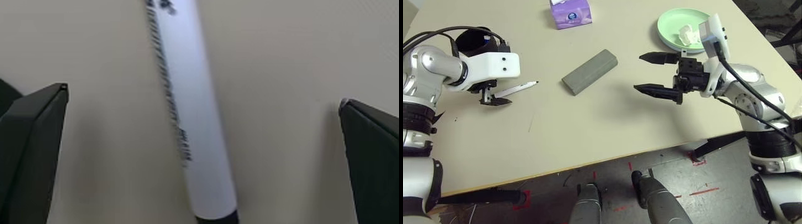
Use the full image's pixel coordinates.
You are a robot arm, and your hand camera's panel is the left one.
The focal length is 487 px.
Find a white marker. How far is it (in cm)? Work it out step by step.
Location: (177, 47)
Edges: (152, 36), (201, 25)
Span in pixels = sqrt((201 - 152)^2 + (36 - 25)^2) = 50 px
Physical span: about 1.4 cm
Depth = focal length * physical span / span in pixels = 487 * 1.4 / 50 = 13.6 cm
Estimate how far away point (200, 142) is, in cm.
14.4
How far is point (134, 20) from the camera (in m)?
0.148
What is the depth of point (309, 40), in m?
0.135
